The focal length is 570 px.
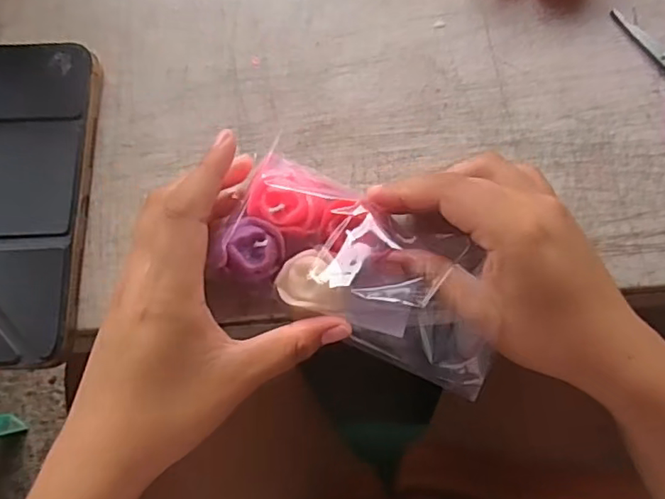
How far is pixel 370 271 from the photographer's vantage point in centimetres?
27.7

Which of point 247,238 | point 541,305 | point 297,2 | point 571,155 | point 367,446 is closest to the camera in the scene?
point 541,305

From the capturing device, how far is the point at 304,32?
1.126 feet

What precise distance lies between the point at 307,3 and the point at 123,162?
14.4 cm

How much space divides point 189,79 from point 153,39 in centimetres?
3.6

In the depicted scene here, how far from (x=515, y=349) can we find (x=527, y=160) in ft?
0.39

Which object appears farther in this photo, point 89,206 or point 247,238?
point 89,206

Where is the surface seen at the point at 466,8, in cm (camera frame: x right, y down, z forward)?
(8.1, -14.4, 33.6)

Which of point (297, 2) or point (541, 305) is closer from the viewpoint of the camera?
point (541, 305)

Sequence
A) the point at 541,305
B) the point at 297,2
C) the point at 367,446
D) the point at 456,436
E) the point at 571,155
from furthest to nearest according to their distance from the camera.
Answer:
the point at 367,446 → the point at 456,436 → the point at 297,2 → the point at 571,155 → the point at 541,305

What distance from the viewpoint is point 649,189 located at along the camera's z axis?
11.80 inches

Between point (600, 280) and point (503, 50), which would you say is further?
point (503, 50)

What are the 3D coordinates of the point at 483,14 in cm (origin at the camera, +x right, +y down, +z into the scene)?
(9.1, -14.0, 33.5)

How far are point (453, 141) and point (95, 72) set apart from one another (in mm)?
208

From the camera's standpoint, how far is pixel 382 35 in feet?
1.11

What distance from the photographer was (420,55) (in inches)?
13.09

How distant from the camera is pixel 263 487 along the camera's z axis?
1.368 ft

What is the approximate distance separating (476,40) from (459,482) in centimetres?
31.6

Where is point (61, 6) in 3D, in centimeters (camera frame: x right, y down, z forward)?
(-16.4, -14.8, 36.1)

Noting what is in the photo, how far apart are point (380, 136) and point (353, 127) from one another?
1.7 centimetres

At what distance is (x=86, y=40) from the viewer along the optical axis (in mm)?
351

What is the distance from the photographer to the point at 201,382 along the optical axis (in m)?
0.24

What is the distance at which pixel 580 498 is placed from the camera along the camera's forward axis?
365 millimetres
